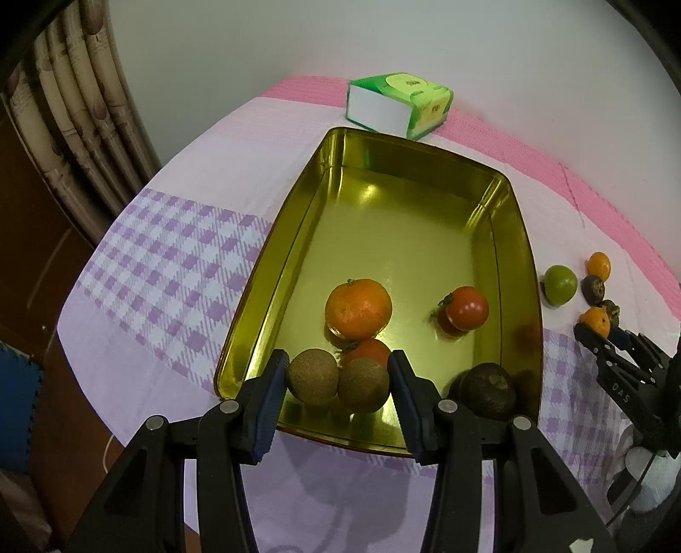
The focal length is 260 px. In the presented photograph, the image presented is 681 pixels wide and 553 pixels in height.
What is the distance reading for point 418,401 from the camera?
0.260 ft

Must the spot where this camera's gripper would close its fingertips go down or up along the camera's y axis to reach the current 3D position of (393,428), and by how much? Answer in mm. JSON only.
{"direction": "down", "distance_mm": 52}

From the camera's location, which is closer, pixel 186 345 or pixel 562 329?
pixel 186 345

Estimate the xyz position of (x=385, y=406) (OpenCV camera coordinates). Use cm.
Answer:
(2.9, 7.4, 15.2)

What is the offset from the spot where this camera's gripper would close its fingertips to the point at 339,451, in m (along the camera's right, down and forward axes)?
(0.000, 0.065, 0.008)

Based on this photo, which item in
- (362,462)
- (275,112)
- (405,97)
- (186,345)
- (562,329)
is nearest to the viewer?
(362,462)

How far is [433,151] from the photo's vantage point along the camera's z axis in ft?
0.68

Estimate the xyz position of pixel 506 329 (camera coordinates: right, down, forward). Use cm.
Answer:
(12.9, 3.1, 17.1)

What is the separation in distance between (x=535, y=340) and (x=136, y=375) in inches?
10.97

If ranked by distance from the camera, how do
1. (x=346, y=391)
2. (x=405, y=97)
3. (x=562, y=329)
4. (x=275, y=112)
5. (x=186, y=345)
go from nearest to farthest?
1. (x=346, y=391)
2. (x=186, y=345)
3. (x=562, y=329)
4. (x=405, y=97)
5. (x=275, y=112)

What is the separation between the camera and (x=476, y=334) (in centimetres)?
17.7

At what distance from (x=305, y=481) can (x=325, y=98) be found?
47.7cm

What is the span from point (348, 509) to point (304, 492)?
0.099 ft

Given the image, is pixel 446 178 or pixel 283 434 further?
pixel 446 178

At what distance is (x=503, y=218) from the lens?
20.1cm

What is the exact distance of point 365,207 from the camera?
22.3 cm

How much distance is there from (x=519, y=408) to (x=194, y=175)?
0.36m

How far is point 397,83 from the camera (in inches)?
9.94

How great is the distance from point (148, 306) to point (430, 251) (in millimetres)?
238

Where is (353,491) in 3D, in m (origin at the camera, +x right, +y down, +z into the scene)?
(0.009, 0.124, 0.127)

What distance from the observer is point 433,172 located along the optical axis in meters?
0.23

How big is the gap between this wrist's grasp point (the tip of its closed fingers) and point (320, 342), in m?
0.04

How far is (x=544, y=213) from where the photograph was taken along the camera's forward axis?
0.25m

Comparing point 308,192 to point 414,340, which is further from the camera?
point 308,192

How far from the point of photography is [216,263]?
0.630 feet

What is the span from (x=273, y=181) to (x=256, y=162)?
4.4 cm

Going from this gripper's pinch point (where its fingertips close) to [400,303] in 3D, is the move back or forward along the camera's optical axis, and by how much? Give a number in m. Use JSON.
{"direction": "forward", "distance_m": 0.054}
